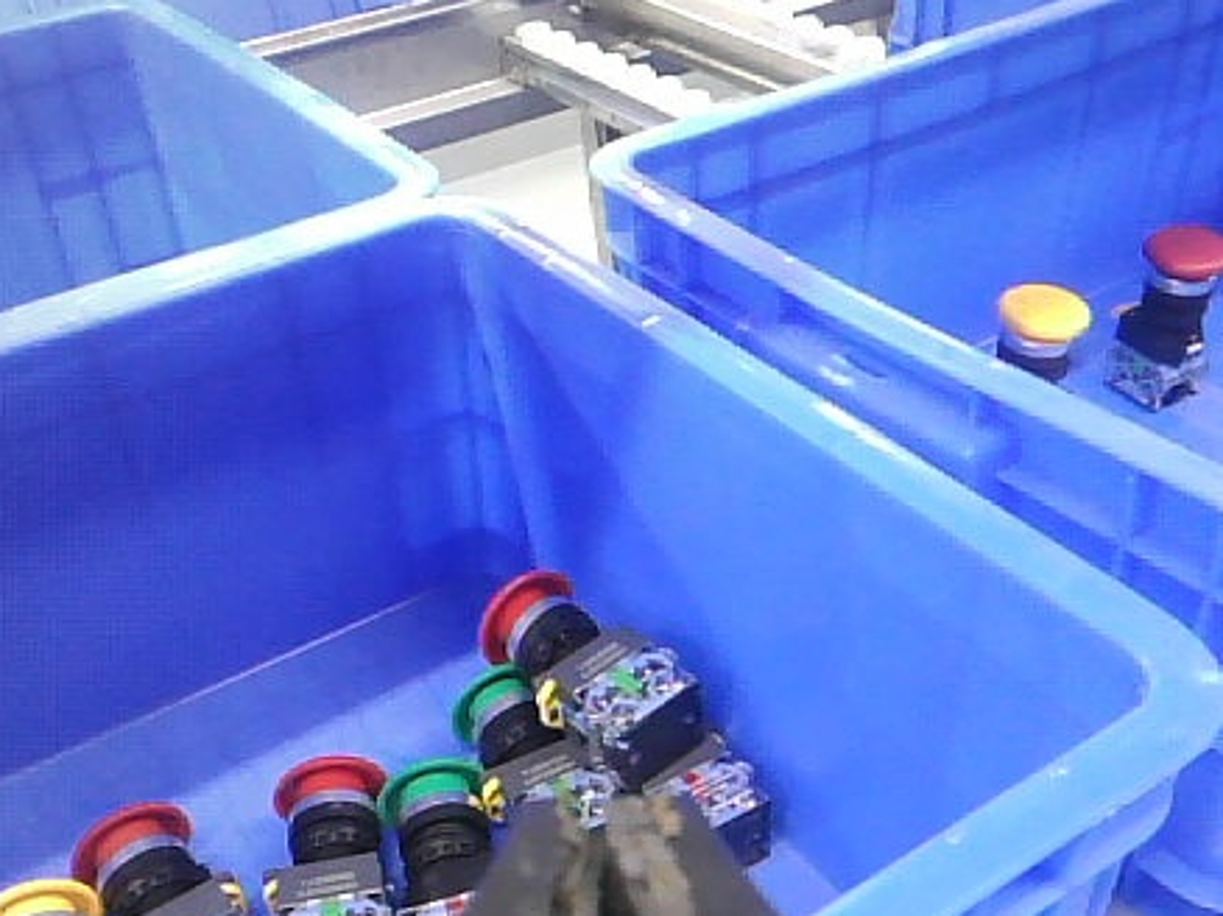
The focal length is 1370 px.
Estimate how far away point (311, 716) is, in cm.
50.9
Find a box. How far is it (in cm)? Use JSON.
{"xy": [171, 540], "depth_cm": 47.6}
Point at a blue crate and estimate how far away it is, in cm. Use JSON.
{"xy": [841, 222], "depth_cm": 58.5}
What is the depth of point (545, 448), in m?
0.491
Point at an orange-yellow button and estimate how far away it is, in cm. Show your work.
Location: (1048, 316)
Endpoints: (1001, 314), (1090, 314)
Apparent span = 1090 - 1001 = 89 px
Real span ≈ 3.7 cm
Distance from the camera = focal length × real span / apparent span = 1370 × 3.7 / 89 = 57.0 cm
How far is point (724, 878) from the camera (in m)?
0.107
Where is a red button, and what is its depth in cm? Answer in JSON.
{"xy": [1185, 249], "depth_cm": 61.2}
